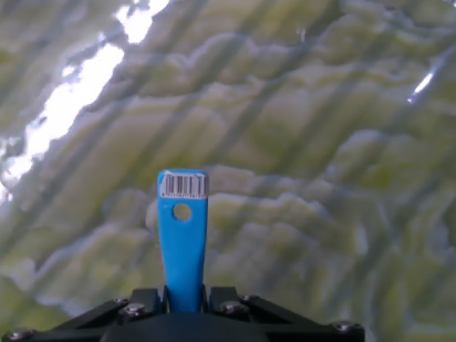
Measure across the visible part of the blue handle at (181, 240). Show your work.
Actual span ≈ 1.4 cm
Endpoints: (159, 240), (205, 240)
Apparent span = 205 − 159 = 46 px
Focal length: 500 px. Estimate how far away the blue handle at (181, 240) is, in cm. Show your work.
Distance = focal length × actual span / apparent span = 500 × 1.4 / 46 = 15.2 cm
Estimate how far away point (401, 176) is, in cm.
32.5
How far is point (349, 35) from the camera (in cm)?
34.1
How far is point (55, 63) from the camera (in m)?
0.374
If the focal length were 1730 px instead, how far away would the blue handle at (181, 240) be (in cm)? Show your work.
Distance = focal length × actual span / apparent span = 1730 × 1.4 / 46 = 52.7 cm
